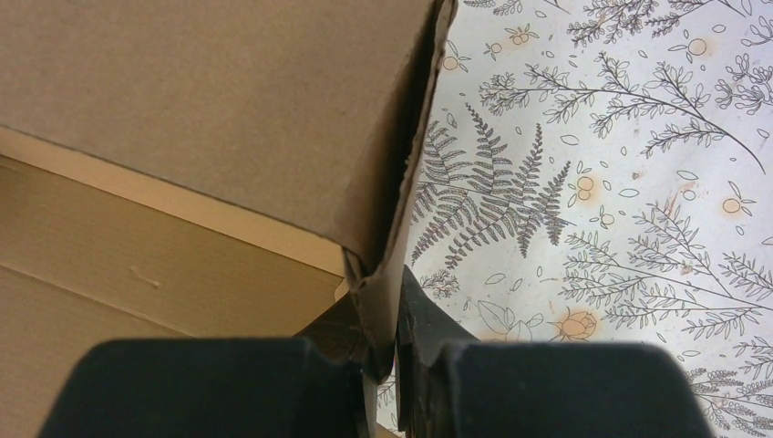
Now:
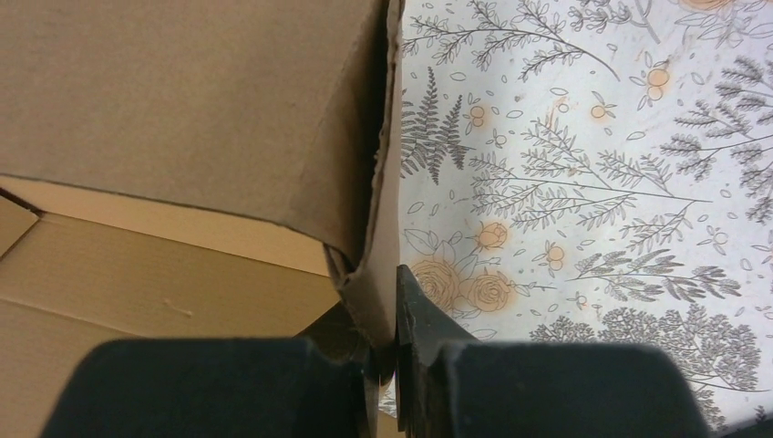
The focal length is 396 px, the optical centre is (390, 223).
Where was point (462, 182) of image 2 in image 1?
[554, 259]
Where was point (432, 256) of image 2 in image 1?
[504, 336]
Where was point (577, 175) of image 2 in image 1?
[692, 275]
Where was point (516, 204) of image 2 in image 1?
[612, 295]
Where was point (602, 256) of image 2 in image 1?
[706, 373]
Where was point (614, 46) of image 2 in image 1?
[766, 132]
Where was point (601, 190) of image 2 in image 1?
[719, 296]
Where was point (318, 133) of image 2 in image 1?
moved
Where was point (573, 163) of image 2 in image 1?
[690, 260]
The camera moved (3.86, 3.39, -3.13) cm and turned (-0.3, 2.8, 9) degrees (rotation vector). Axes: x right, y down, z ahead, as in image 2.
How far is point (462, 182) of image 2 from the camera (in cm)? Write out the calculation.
Match in image 1: (554, 259)
Lens distortion: small
With the camera's turn undone = (554, 259) rotated by (0.3, -2.8, -9) degrees = (535, 232)
Shift in x = 535 - 462 = 73 px
Pixels from centre = 535 - 390 = 145 px
Depth = (focal length · move right - pixels from centre · move ahead) / shift = (396 · 3.86 - 145 · (-3.13)) / 73 = (1528.56 - (-453.85)) / 73 = 1982.41 / 73 = 27.2 cm
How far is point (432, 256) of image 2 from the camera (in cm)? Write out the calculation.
Match in image 1: (504, 336)
Lens distortion: small
With the camera's turn undone = (504, 336) rotated by (0.3, -2.8, -9) degrees = (499, 315)
Shift in x = 499 - 432 = 67 px
Pixels from centre = 499 - 390 = 109 px
Depth = (focal length · move right - pixels from centre · move ahead) / shift = (396 · 3.86 - 109 · (-3.13)) / 67 = (1528.56 - (-341.17)) / 67 = 1869.73 / 67 = 27.9 cm
